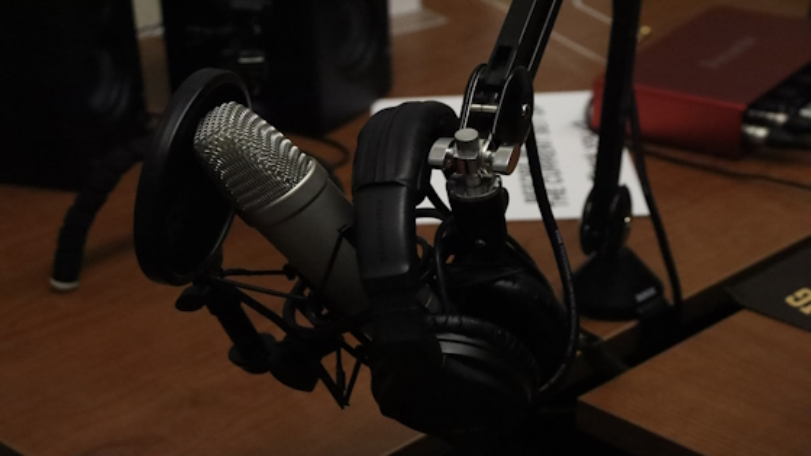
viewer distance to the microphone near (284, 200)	32.5 inches
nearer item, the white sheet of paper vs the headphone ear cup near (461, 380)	The headphone ear cup
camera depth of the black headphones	33.4 inches
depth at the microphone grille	32.1 inches
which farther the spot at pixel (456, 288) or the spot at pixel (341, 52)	The spot at pixel (341, 52)
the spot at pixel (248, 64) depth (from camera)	54.5 inches
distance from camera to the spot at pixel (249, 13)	56.9 inches
